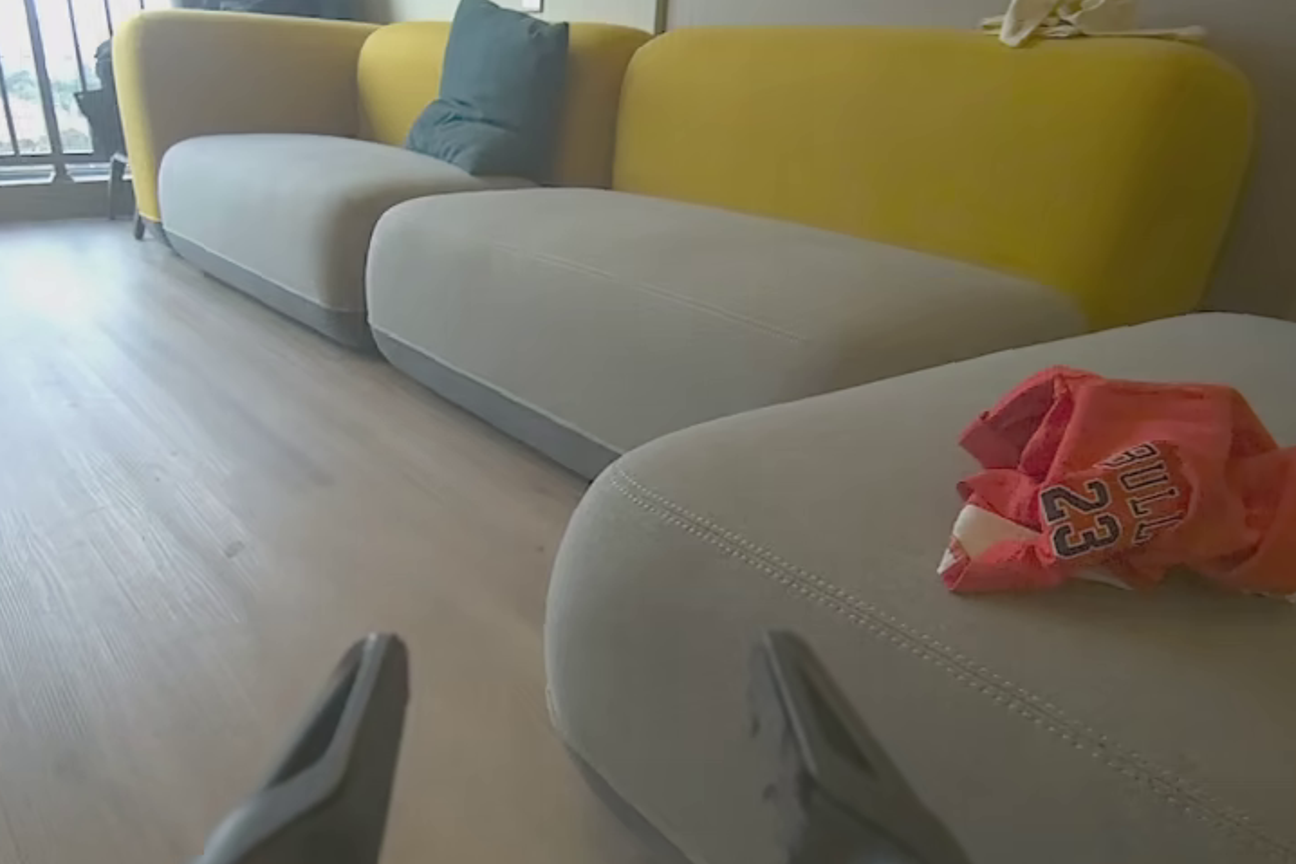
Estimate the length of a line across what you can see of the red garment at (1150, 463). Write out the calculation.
True size ≈ 10.1 cm
Edges: (1149, 583), (1152, 383)
Apparent size = sqrt((1152 - 1149)^2 + (583 - 383)^2) = 200 px
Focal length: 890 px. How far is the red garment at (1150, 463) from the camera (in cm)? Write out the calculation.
Distance = focal length * true size / apparent size = 890 * 10.1 / 200 = 44.9 cm
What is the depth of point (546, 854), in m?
0.74
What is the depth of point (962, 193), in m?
1.31
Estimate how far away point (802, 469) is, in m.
0.57
